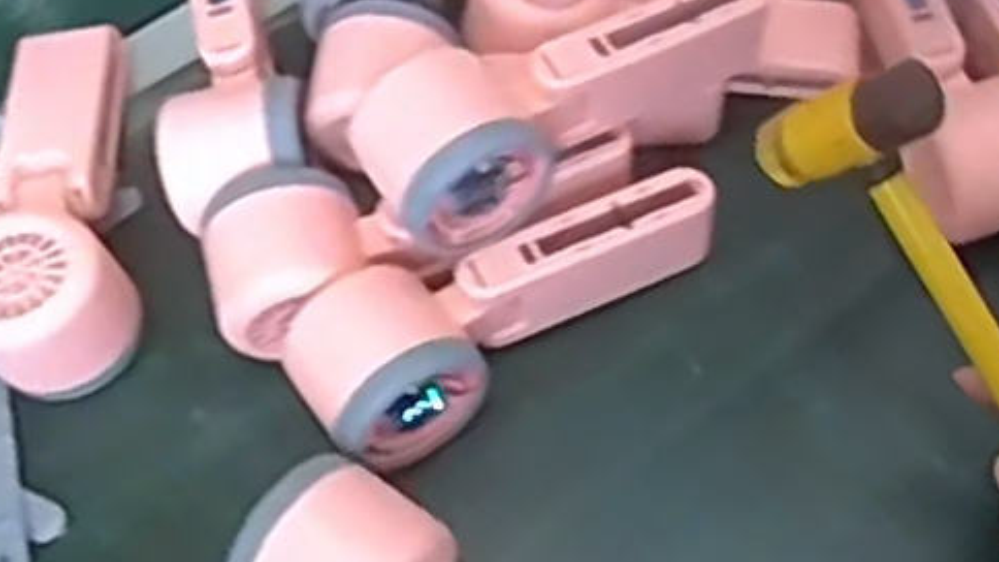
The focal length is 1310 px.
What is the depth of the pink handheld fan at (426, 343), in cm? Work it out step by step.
Endpoints: (328, 438), (700, 173)
Real size ≈ 17.6 cm
Apparent size = √((700 − 328)² + (438 − 173)²) = 457 px
Distance from the camera = focal length × real size ÷ apparent size = 1310 × 17.6 ÷ 457 = 50.5 cm
